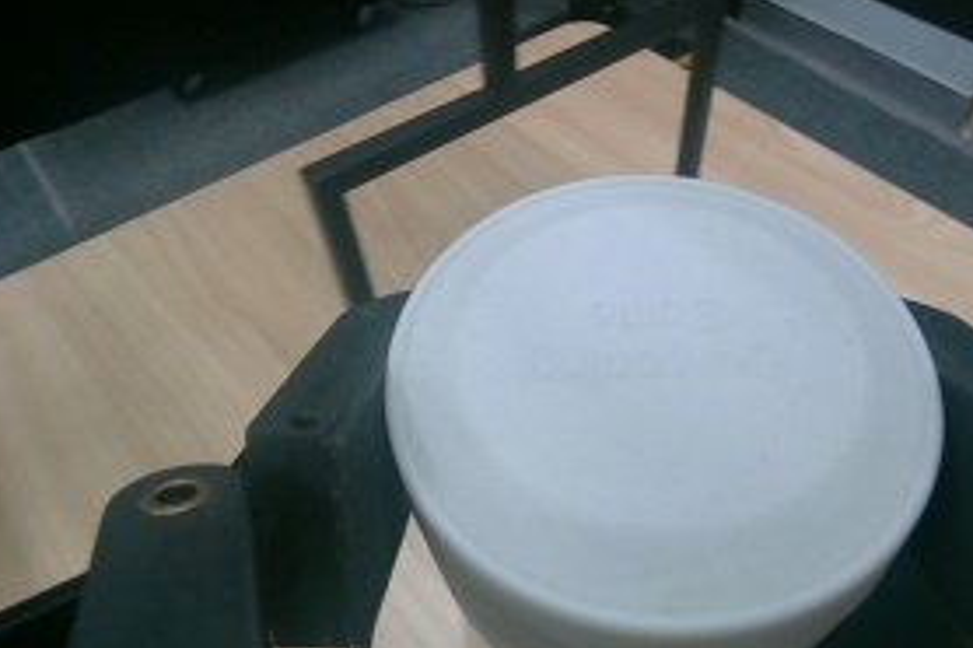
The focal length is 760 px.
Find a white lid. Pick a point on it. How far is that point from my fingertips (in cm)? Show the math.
Where the fingertips would meet: pixel (634, 339), depth ≈ 11.2 cm
White lid: pixel (663, 390), depth ≈ 8.2 cm
Forward = object depth − fingertip depth = 8.2 − 11.2 = -3.0 cm
Right of the fingertips ≈ 0.1 cm
Down from the fingertips ≈ 0.4 cm
Distance = √(forward² + right² + down²) = √((-3.0)² + 0.1² + 0.4²) = 3.0 cm
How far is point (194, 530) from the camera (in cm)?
6.3
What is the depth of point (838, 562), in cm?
7.0
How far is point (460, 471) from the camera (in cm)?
7.7
